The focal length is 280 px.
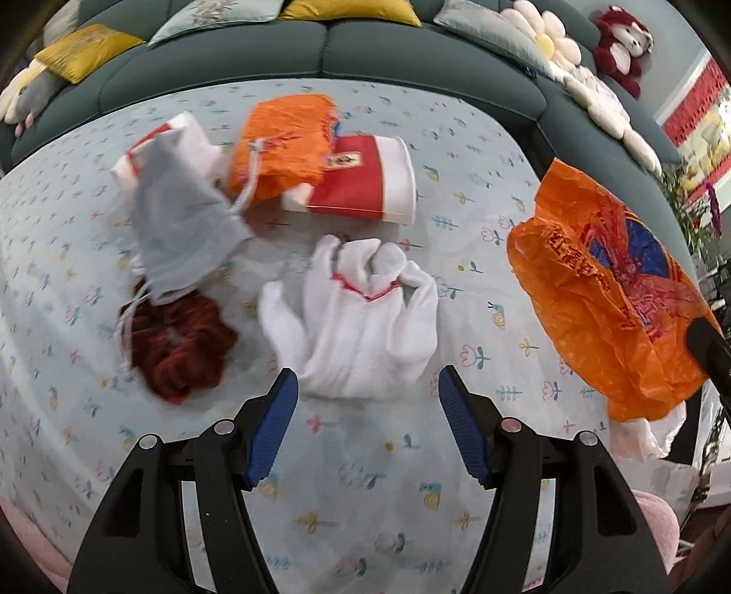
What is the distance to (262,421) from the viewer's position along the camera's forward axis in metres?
0.080

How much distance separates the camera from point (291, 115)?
0.625 ft

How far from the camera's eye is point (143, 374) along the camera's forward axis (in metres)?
0.118

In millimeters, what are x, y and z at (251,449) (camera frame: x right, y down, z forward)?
(-34, 45, 69)

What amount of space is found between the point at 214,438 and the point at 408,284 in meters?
0.142

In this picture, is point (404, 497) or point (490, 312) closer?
point (404, 497)

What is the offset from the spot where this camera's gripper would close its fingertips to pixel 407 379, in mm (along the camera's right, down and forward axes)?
(22, 8, 13)

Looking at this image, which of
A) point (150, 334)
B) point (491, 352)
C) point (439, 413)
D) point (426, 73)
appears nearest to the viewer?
point (150, 334)

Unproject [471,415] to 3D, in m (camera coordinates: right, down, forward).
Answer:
(0.034, 0.038, 0.081)

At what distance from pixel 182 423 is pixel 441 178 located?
278 millimetres

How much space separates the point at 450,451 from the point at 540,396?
8.5 centimetres

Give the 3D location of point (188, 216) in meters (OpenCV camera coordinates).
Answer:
(-0.098, -0.045, 0.128)

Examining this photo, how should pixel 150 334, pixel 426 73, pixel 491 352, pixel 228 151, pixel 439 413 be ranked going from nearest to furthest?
pixel 150 334
pixel 439 413
pixel 491 352
pixel 228 151
pixel 426 73

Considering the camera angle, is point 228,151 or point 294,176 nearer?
point 294,176

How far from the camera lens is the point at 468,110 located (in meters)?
0.312

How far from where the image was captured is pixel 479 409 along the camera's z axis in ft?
0.273

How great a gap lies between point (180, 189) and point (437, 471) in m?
0.224

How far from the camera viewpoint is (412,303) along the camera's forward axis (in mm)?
169

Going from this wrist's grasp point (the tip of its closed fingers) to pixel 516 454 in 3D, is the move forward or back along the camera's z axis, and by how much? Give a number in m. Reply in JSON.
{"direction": "back", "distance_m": 0.071}

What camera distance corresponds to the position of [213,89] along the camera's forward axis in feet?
0.833

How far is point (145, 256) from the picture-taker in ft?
0.452

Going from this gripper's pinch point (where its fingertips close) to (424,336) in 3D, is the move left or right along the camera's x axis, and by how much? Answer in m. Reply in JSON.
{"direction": "right", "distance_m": 0.031}

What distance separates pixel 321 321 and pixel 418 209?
0.125 m

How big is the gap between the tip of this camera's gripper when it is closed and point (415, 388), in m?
0.048

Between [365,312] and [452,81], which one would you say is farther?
[452,81]

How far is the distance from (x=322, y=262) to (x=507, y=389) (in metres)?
0.152

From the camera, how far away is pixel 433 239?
0.679ft
